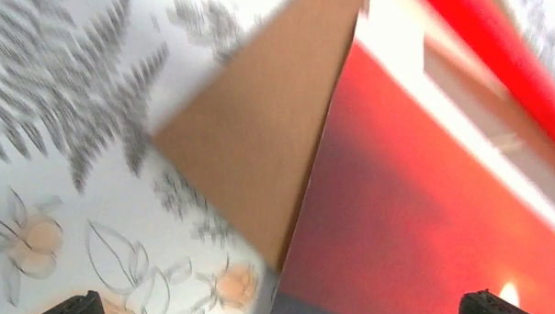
From where the camera is, is the surface at (408, 166) the more distant one compared to the surface at (535, 195)? Yes or no?
Answer: No.
How far is the surface at (522, 187) from where the picture was taken?
Answer: Approximately 305 millimeters.
What is the direct line distance between the surface at (155, 204) and the surface at (258, 279)?
Answer: Roughly 53 millimeters in a straight line.
